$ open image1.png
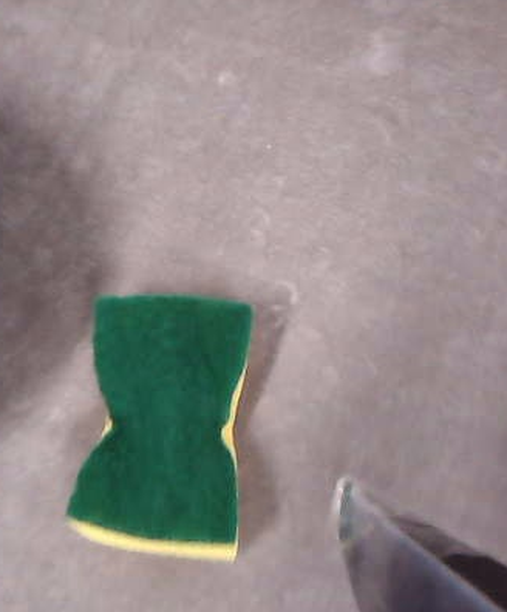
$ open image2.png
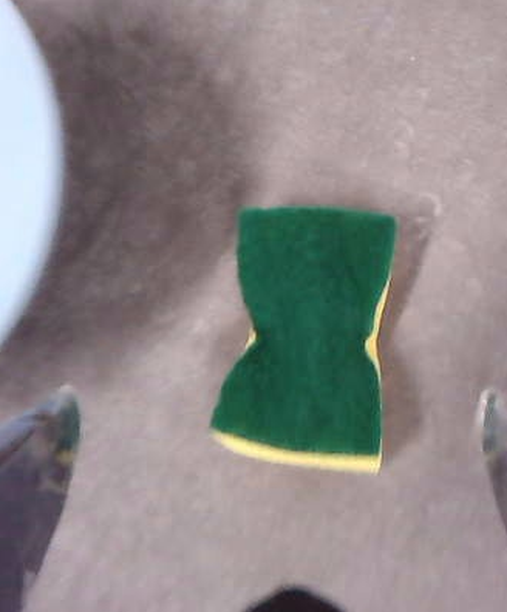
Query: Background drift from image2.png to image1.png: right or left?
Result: Left
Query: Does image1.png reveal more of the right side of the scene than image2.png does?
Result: Yes
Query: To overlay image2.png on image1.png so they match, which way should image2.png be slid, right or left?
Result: Left
